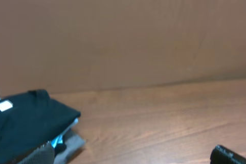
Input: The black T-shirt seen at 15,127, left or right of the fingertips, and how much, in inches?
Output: It comes to 11.0 inches left.
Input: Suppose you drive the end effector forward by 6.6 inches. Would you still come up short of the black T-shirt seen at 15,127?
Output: yes
